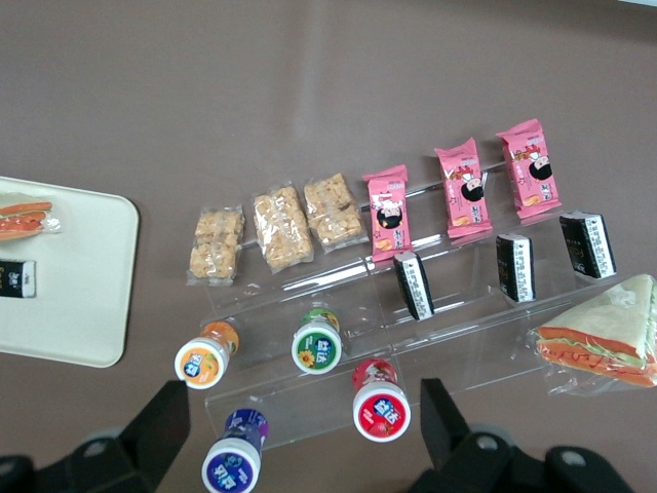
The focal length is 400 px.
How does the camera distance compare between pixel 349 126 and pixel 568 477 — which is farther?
pixel 349 126

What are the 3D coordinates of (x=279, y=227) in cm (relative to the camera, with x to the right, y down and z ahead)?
(-7.4, -2.7, 55.4)

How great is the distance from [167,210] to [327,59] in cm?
32.4

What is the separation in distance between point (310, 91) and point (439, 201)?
249 mm

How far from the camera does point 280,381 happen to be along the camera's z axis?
0.609 m

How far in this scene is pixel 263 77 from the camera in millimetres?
573

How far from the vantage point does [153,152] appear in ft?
1.912

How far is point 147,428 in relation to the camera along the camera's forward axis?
4.28 inches

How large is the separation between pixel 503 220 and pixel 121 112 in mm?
584

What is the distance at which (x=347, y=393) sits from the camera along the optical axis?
0.610 meters

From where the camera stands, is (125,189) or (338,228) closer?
(338,228)

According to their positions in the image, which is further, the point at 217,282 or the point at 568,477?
the point at 217,282

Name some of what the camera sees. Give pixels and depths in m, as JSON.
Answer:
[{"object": "gum", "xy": [318, 345], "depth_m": 0.435}]

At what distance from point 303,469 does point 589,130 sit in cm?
67.8

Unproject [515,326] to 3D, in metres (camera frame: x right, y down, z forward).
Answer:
(0.272, 0.118, 0.587)

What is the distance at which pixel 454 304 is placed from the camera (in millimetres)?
599

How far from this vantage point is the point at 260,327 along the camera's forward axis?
0.605m

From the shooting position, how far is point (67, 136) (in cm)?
58.1
